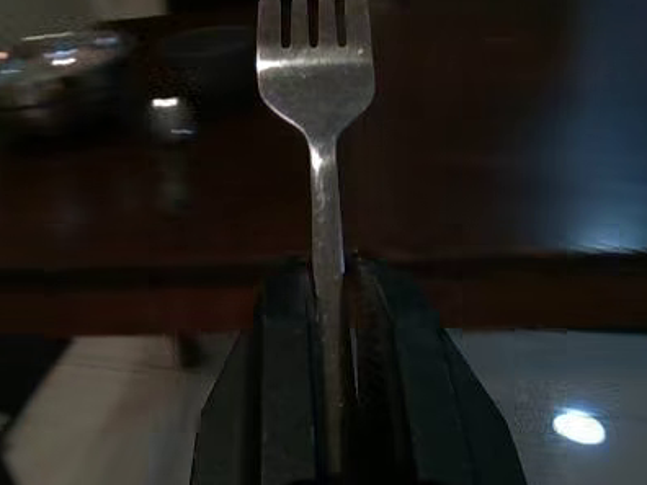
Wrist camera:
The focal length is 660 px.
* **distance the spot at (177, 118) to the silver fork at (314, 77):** 42.8 centimeters
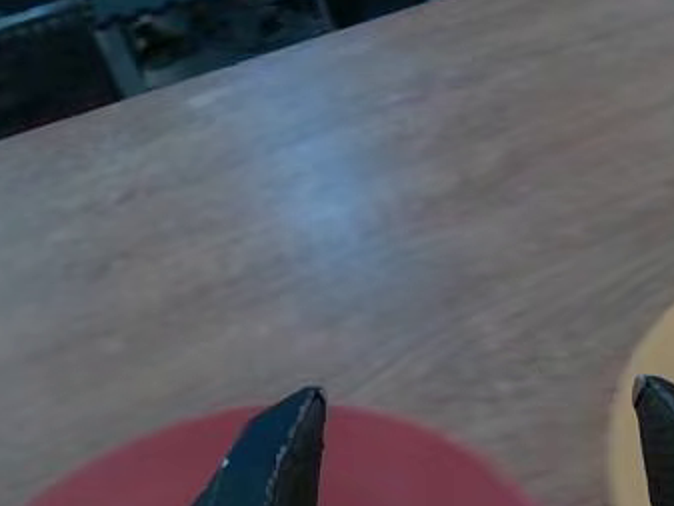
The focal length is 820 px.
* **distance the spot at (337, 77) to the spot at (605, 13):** 16.1 centimeters
